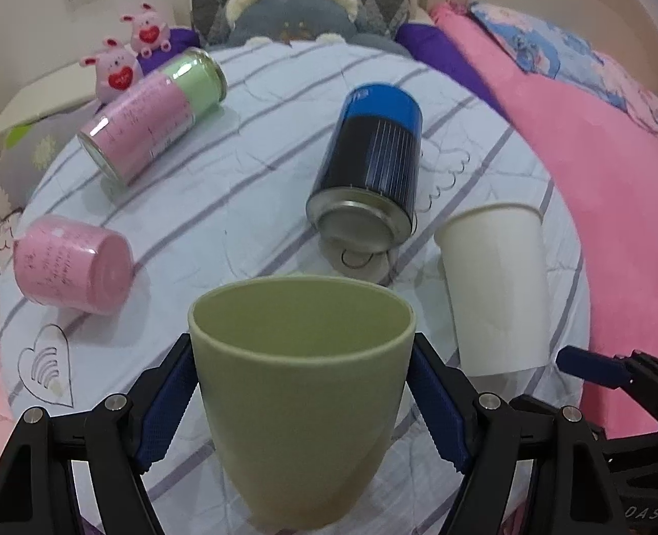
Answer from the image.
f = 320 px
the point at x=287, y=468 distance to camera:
0.083 m
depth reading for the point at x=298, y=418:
0.076 m
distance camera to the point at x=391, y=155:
0.175 m
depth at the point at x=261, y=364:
0.071 m
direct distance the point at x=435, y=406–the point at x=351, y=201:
0.114 m
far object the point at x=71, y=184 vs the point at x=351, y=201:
the point at x=71, y=184
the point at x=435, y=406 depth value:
0.084 m
